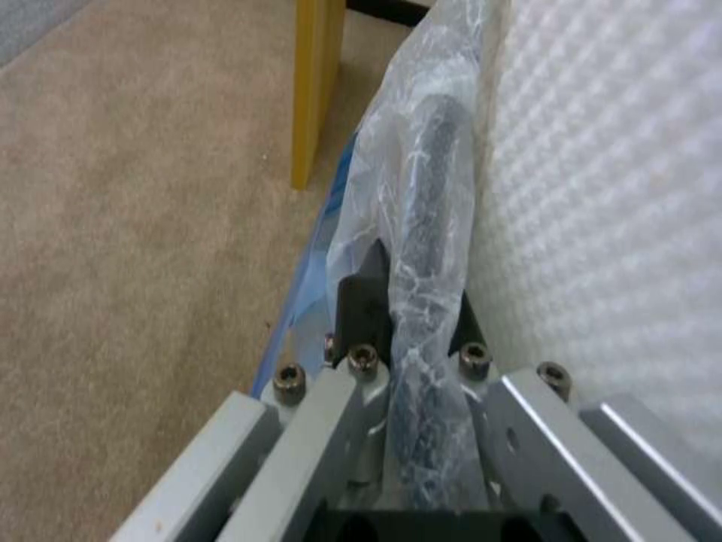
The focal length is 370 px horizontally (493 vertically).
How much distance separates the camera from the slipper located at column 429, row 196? 11.5 cm
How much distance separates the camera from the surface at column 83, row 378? 38.1 cm
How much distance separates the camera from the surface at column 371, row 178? 14.2 cm
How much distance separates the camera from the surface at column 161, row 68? 71.3 cm
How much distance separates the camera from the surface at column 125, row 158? 56.4 cm
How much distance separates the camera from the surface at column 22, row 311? 40.9 cm
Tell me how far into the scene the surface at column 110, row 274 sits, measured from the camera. 45.2 cm
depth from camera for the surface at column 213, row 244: 50.2 cm
